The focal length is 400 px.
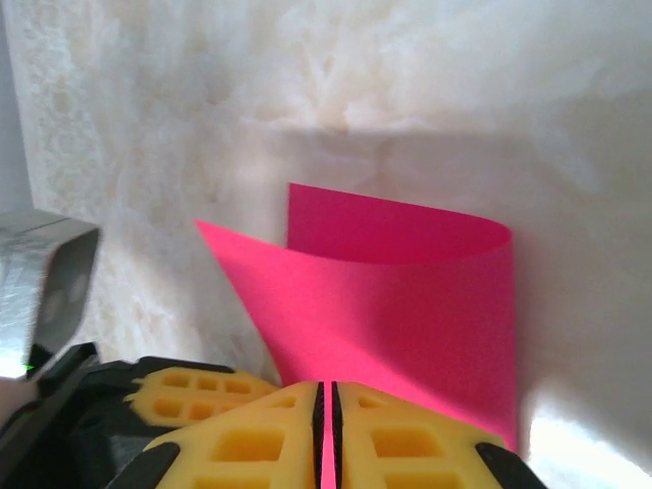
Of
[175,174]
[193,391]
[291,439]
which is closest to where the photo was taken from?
[291,439]

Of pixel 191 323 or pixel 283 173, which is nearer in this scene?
pixel 283 173

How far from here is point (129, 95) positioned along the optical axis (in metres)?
0.24

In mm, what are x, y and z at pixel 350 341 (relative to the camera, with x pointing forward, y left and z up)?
(125, -8, -29)

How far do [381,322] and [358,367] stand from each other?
0.059 feet

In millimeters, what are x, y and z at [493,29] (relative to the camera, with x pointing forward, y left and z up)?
(90, -38, 50)

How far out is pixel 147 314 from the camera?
0.28 m

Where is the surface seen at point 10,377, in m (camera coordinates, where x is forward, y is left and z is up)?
(0.109, 0.087, -0.035)

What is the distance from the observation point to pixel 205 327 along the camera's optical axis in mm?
215

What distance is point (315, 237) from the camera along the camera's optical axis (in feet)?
0.47

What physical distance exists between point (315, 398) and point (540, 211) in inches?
2.51

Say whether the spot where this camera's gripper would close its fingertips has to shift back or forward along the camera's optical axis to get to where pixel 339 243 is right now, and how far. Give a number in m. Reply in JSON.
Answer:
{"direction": "forward", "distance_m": 0.041}

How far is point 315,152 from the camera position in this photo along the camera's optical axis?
0.14 meters

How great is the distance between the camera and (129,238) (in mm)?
280

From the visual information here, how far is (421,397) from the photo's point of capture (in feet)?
0.36

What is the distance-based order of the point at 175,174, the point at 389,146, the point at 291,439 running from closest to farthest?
the point at 291,439, the point at 389,146, the point at 175,174

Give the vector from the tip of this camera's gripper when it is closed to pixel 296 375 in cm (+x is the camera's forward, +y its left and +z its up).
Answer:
(5.7, 1.2, -1.2)

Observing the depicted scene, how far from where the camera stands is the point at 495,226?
96 millimetres

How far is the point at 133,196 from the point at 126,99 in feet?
0.20

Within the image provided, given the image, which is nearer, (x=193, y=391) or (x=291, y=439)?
(x=291, y=439)

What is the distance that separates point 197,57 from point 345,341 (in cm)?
14.6

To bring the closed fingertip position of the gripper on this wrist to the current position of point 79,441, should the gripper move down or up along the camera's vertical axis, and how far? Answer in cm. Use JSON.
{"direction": "down", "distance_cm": 2.4}

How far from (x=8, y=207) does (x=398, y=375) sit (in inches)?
25.58

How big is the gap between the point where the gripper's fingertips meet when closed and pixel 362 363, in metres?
0.03

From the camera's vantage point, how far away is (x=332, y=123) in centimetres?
12.9

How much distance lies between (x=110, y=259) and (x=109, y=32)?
6.49 inches

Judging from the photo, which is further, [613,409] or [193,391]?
[193,391]
